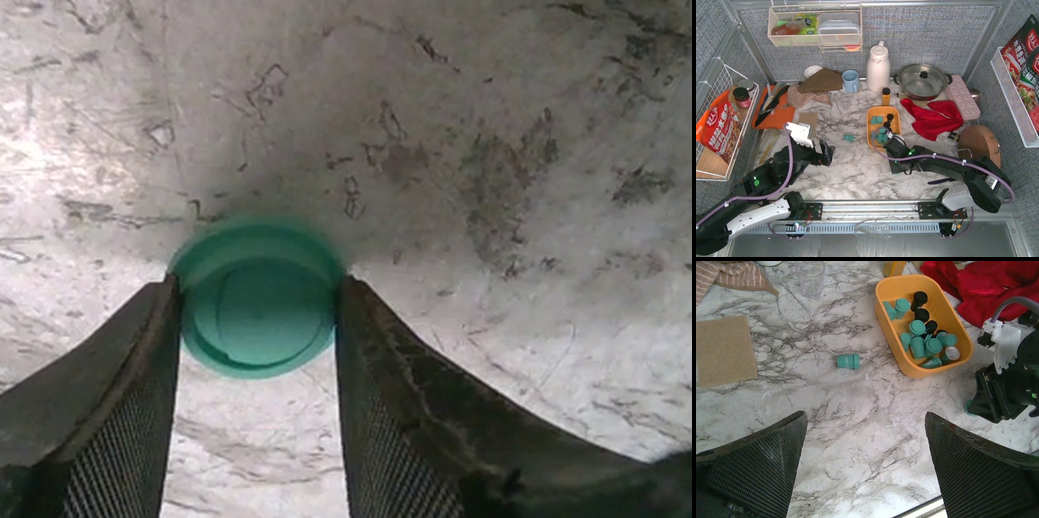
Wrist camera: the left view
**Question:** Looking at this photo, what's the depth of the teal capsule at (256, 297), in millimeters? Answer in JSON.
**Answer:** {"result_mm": 149}

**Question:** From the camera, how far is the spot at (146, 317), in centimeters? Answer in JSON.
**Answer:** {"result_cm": 11.8}

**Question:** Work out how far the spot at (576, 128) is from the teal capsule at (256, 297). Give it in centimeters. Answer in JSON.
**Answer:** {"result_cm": 6.7}

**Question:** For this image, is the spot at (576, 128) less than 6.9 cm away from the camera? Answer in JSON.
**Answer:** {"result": false}

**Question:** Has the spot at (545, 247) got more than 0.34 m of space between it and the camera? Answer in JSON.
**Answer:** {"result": false}

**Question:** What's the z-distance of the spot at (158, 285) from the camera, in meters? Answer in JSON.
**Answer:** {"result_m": 0.139}

